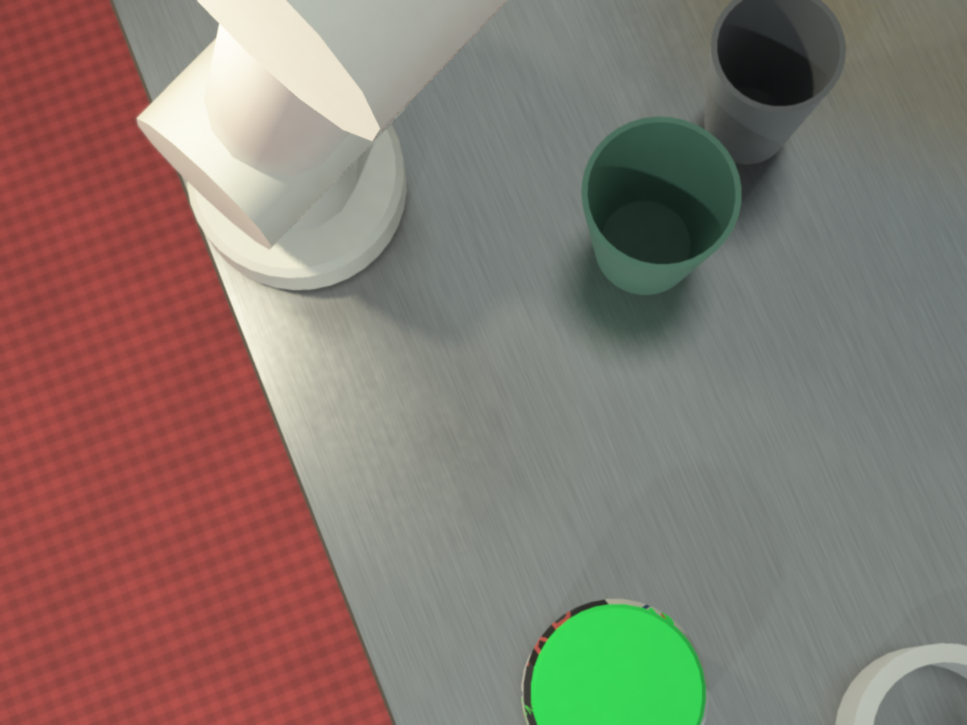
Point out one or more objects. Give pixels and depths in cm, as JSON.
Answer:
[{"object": "cup", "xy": [769, 72], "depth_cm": 93.6}]

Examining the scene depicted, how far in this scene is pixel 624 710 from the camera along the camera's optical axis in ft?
2.566

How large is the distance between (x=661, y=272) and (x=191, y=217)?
0.928 metres

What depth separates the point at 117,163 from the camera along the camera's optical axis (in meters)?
1.705

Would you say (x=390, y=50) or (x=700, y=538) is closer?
(x=390, y=50)

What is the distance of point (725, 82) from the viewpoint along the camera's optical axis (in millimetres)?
844

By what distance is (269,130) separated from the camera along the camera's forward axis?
0.673 metres

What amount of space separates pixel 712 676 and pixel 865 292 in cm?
22.2

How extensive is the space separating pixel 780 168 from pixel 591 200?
139mm

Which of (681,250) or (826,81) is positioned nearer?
(826,81)

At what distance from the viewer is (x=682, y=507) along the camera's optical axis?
91.7 centimetres

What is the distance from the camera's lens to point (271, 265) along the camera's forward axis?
90.9cm

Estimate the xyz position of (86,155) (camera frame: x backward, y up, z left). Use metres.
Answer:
(-1.707, 0.203, 0.390)

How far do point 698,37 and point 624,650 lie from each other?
0.365m

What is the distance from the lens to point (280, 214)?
2.653 ft

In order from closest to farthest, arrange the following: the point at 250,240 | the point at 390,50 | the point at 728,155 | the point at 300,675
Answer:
1. the point at 390,50
2. the point at 728,155
3. the point at 250,240
4. the point at 300,675

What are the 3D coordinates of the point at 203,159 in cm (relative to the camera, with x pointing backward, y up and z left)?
(-78.4, 9.2, 12.6)

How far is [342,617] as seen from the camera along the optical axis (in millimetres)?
1617
